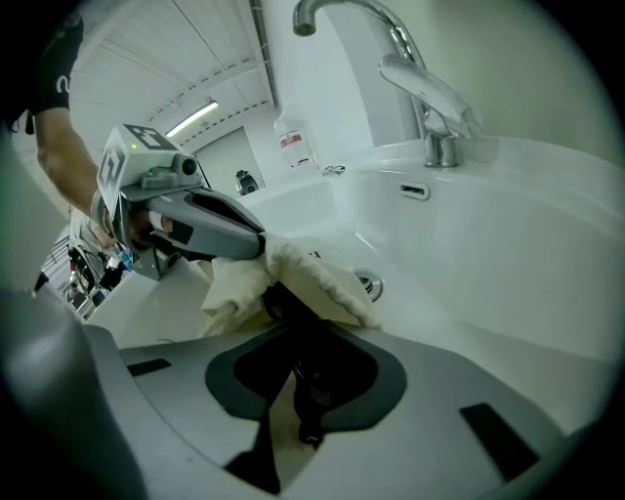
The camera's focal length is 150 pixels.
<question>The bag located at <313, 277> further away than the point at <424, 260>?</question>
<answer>No</answer>
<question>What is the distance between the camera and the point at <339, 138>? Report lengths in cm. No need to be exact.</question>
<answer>Somewhere near 54 cm.</answer>
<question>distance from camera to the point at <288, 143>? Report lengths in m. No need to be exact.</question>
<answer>Roughly 1.16 m.</answer>
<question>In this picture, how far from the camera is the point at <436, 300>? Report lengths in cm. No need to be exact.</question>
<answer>About 14 cm from the camera.</answer>
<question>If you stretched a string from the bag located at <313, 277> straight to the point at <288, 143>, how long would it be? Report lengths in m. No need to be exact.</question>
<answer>I'd say 1.45 m.</answer>
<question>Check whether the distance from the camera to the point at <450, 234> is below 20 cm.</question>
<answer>Yes</answer>
